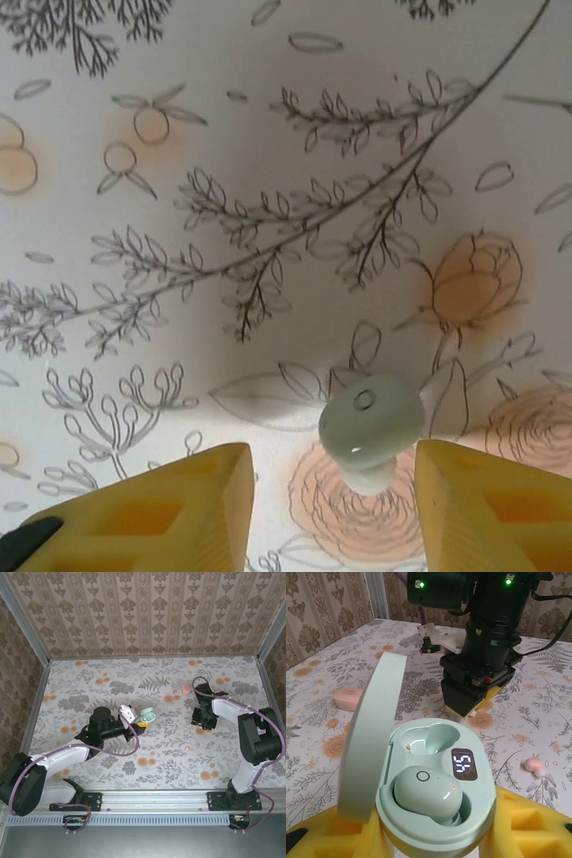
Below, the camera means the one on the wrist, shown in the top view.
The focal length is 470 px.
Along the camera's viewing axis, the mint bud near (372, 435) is 0.09 m out.
